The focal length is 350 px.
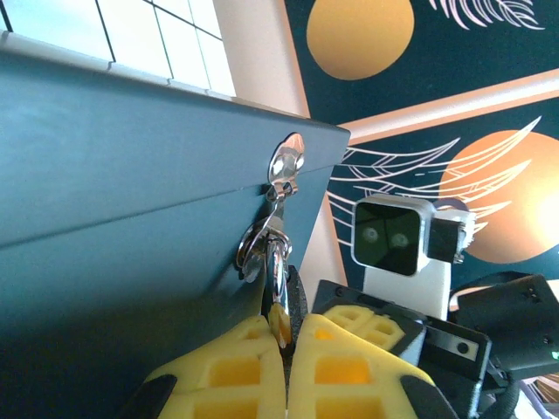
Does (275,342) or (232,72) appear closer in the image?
(275,342)

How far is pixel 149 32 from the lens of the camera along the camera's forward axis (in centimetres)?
39.9

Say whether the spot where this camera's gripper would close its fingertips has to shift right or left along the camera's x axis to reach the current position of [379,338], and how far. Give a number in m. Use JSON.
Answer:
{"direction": "right", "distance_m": 0.048}

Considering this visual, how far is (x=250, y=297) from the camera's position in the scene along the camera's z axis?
4.42 inches

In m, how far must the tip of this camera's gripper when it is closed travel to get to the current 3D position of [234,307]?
0.019

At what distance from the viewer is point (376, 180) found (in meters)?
0.645

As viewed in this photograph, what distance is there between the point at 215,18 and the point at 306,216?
556 millimetres

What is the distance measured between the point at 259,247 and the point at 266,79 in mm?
602

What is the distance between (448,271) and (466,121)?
1.540ft

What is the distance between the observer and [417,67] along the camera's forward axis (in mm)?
582

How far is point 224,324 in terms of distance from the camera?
103mm

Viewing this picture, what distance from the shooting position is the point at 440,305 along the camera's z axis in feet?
0.673

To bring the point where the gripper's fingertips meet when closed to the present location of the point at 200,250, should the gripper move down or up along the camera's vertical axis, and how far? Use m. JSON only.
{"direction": "up", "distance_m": 0.025}

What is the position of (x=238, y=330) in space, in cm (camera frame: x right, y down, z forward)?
(-0.9, 2.9, 8.3)

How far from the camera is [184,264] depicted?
0.077 m

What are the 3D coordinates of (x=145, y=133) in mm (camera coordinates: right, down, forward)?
(-21, -12, 55)

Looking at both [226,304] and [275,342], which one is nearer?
[275,342]

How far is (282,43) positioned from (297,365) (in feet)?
2.161

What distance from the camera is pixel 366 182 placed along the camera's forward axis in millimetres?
650

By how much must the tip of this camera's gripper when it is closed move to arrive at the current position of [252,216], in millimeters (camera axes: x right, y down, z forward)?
(-9, -33, 6)

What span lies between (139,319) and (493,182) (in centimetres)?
65.9

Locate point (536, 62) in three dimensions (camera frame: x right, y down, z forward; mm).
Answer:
(403, -232, 532)

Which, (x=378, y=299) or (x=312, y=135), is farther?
(x=378, y=299)

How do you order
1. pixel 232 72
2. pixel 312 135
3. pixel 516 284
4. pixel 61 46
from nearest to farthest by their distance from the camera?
pixel 312 135, pixel 516 284, pixel 61 46, pixel 232 72

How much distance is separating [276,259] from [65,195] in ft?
0.197

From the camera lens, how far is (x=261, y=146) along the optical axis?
3.53 inches

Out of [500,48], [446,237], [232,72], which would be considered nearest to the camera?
[446,237]
